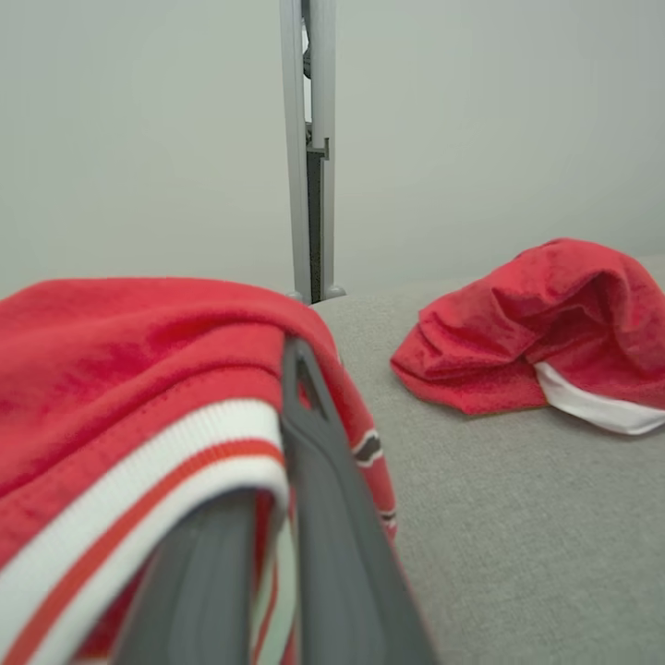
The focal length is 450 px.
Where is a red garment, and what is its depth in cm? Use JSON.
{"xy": [569, 317], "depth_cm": 29.2}
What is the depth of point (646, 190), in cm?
82.9
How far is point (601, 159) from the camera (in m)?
0.781
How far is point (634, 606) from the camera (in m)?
0.200
